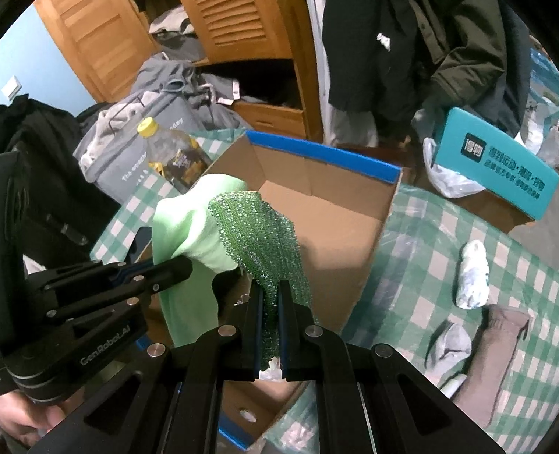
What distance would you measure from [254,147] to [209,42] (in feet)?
2.139

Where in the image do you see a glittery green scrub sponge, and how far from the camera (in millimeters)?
[259,231], 131 millimeters

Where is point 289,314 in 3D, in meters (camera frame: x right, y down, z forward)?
(0.004, 0.036, 0.090)

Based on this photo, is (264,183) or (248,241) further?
(264,183)

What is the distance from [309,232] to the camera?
1.073 feet

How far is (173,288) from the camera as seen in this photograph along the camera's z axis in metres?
0.152

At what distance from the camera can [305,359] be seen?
0.066 m

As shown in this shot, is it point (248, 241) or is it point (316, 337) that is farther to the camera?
point (248, 241)

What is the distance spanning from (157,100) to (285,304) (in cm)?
59.6

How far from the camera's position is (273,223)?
0.459 ft

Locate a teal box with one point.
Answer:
(499, 165)

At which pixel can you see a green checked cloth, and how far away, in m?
(443, 250), 0.257 m

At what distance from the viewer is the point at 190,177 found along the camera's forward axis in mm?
326

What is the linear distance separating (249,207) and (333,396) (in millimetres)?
108

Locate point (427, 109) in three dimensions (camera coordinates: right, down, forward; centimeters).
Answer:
(31.3, -24.6, 35.2)

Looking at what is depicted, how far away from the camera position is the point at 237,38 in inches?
21.49

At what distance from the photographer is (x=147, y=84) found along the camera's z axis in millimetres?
614

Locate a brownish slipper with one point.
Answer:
(499, 357)

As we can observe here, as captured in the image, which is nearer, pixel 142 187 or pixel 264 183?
pixel 264 183

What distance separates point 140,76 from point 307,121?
68.9cm

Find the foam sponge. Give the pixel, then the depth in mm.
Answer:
(193,231), 149 mm

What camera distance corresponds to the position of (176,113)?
512mm
